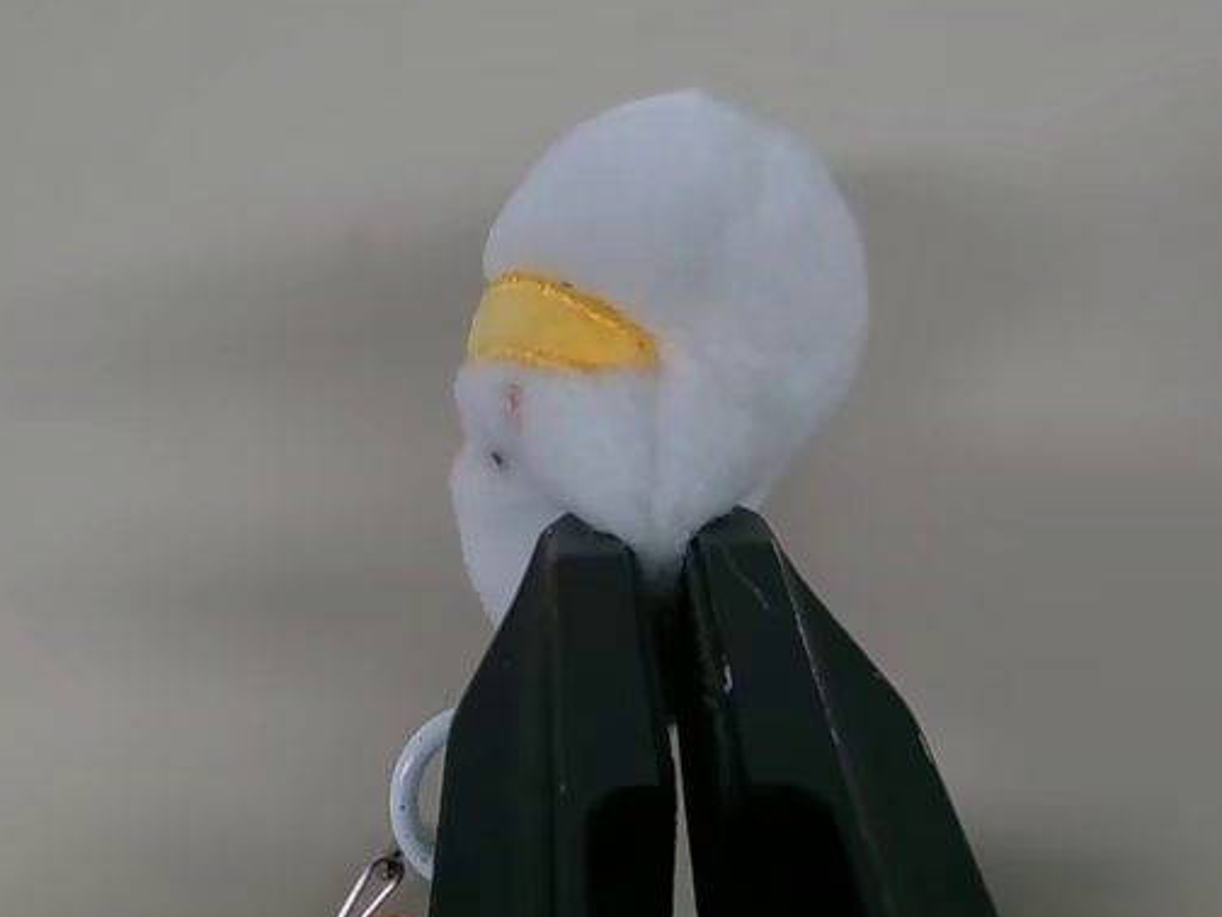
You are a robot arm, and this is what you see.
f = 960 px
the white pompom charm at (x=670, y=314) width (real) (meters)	0.04
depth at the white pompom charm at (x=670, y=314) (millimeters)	87
